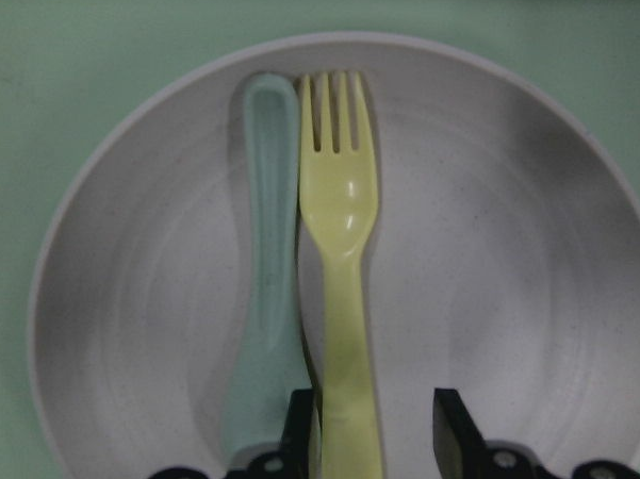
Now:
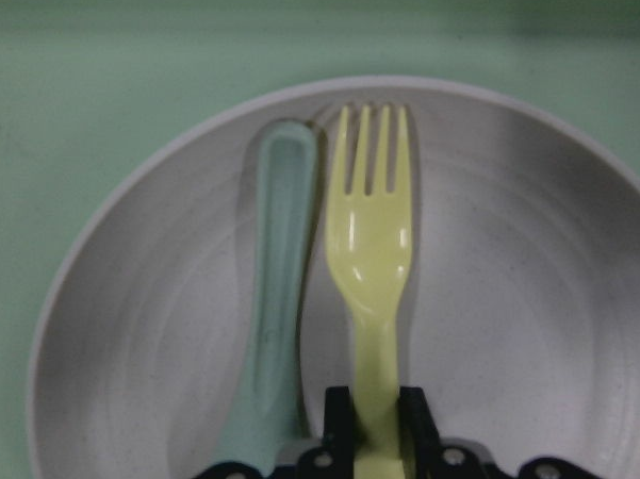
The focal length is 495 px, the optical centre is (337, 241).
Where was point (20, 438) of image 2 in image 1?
[21, 375]
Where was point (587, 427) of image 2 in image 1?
[544, 365]
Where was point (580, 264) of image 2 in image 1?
[538, 213]
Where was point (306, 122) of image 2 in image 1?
[284, 75]
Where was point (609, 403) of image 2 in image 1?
[564, 343]
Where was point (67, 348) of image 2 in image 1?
[65, 286]
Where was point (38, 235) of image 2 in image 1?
[36, 185]
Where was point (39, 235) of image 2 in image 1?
[37, 185]
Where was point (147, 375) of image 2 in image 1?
[139, 315]
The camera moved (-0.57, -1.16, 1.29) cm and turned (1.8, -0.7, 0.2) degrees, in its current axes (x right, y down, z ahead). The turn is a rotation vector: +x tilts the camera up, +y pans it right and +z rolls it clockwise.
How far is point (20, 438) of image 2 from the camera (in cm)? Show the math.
Same point in image 1: (21, 375)
Lens distortion: small
Corrected for the turn = (21, 375) rotated by (-1.8, 0.7, -0.2) degrees = (27, 392)
Shift in y = 392 − 438 = -46 px
Pixels from centre = 392 − 241 = 151 px
Depth = (focal length × move down − pixels from centre × move ahead) ÷ shift = (495 × (-1.16) − 151 × 1.29) ÷ (-46) = (-574.2 − 194.79) ÷ (-46) = -768.99 ÷ (-46) = 16.7 cm
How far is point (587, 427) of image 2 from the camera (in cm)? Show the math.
Same point in image 1: (544, 365)
Lens distortion: small
Corrected for the turn = (544, 365) rotated by (-1.8, 0.7, -0.2) degrees = (553, 382)
Shift in y = 382 − 427 = -45 px
Pixels from centre = 382 − 241 = 141 px
Depth = (focal length × move down − pixels from centre × move ahead) ÷ shift = (495 × (-1.16) − 141 × 1.29) ÷ (-45) = (-574.2 − 181.89) ÷ (-45) = -756.09 ÷ (-45) = 16.8 cm
